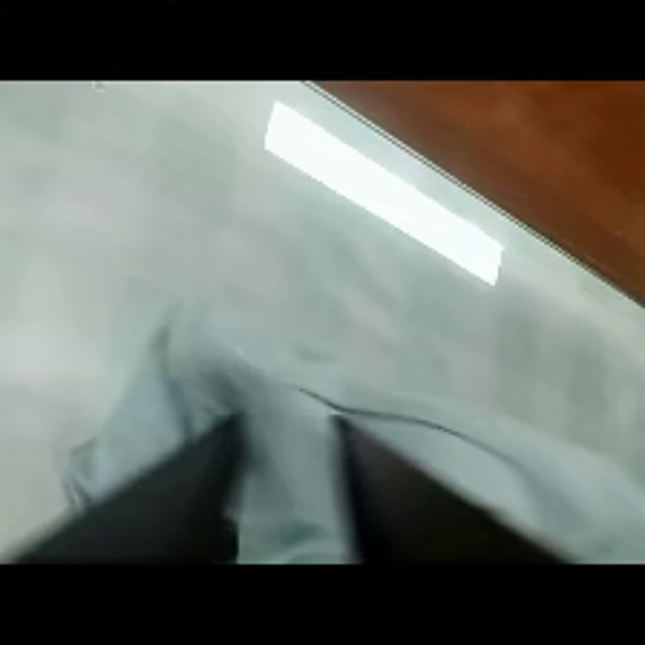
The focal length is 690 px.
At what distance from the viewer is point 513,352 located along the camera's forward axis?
0.428 metres

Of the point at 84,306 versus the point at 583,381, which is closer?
the point at 84,306

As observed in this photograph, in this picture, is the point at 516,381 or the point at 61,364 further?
the point at 516,381

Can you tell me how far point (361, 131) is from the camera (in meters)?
0.386

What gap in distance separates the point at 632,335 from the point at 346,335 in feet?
0.850

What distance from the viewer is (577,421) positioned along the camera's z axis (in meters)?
0.461

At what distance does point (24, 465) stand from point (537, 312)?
0.322m

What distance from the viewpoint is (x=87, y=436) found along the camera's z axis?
280 millimetres

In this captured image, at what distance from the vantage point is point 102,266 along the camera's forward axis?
0.945ft

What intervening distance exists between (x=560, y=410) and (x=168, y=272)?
279 mm

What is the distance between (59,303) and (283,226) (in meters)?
0.120

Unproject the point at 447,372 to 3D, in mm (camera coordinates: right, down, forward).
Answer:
(85, 23, 399)

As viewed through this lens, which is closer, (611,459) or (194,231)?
(194,231)

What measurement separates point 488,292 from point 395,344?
8.3cm

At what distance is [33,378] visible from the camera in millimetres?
273

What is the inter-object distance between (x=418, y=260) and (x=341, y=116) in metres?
0.092

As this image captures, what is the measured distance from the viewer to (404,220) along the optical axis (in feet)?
1.299

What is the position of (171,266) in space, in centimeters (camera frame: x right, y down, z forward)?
(-5.7, -3.0, 30.5)

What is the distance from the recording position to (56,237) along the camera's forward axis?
0.913 ft

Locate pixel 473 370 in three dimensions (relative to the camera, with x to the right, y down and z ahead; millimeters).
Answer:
(103, 22, 412)

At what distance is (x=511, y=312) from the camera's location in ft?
1.418
